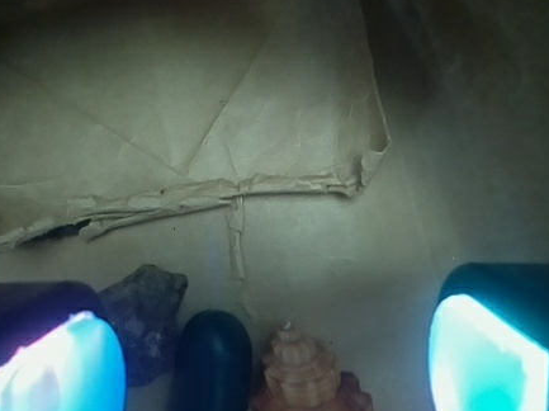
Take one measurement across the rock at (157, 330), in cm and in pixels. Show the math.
Real size ≈ 3.1 cm
Opposite edges: (136, 269), (170, 367)
Size in pixels = √((170 - 136)² + (367 - 269)²) = 104 px
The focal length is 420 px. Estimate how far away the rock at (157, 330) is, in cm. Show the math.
Depth = focal length × real size / size in pixels = 420 × 3.1 / 104 = 12.5 cm
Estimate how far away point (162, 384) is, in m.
0.139
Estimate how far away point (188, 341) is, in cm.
12.1
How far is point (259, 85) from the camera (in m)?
0.146
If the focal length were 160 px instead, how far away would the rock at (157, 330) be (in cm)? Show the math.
Depth = focal length × real size / size in pixels = 160 × 3.1 / 104 = 4.8 cm
